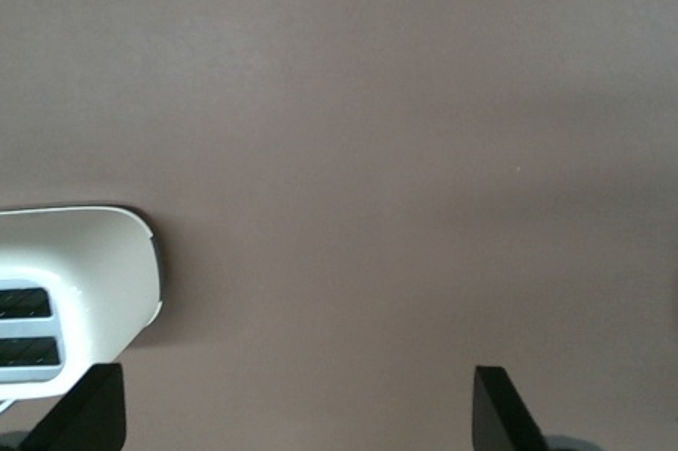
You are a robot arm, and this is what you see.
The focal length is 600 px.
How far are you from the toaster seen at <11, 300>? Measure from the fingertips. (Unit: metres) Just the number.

0.446

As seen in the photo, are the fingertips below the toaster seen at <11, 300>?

yes

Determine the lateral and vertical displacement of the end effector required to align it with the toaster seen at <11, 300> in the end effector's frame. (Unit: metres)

left: 0.273, then down: 0.075

